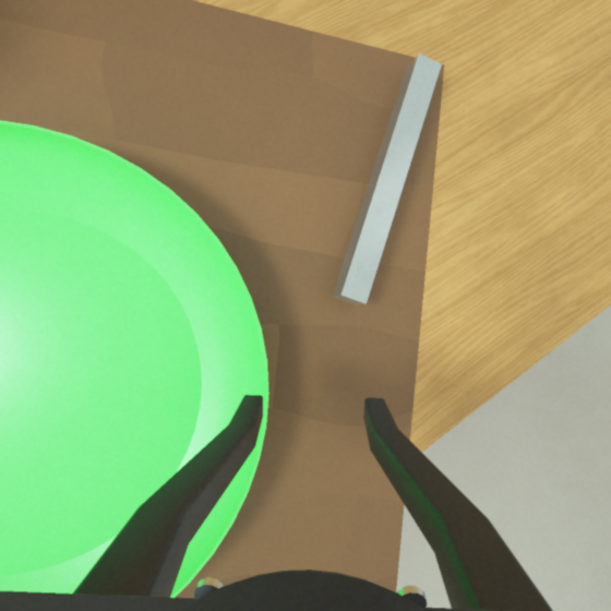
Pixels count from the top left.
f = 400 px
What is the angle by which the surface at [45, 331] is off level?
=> 0 deg
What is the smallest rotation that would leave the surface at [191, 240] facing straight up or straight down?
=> 39 deg
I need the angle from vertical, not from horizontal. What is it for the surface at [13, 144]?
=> 42 deg
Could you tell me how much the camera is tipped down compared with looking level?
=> 78 deg
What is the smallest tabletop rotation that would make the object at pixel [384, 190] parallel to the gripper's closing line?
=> 73 deg
